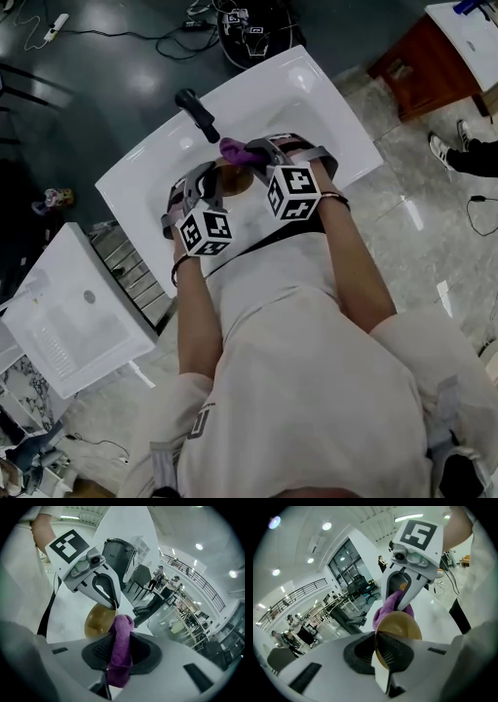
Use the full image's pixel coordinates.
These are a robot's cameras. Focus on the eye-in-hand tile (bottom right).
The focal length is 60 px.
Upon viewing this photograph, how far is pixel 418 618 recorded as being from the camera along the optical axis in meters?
0.203

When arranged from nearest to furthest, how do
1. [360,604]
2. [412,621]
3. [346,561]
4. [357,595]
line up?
1. [412,621]
2. [357,595]
3. [360,604]
4. [346,561]

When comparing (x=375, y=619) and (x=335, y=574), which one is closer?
(x=375, y=619)

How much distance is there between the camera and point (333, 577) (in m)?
4.115

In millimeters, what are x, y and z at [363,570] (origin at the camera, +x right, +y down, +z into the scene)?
(-835, -2230, 3560)

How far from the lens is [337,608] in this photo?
0.163 metres

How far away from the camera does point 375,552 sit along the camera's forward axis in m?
2.595

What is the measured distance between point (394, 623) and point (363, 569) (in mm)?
4193

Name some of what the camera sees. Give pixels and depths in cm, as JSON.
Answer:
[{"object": "bowl", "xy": [400, 623], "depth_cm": 13.5}]

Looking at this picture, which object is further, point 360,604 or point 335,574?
point 335,574

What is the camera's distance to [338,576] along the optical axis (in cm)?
413.0

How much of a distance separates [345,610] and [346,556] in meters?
3.890

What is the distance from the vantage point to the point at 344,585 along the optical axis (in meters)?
4.486

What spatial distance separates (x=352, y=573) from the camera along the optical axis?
3.849 m

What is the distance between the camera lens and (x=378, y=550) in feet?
8.176

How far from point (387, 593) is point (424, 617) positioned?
0.198m

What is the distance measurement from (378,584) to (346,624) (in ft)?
11.724

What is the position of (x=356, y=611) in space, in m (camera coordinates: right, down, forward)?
(-0.693, 0.288, 1.969)
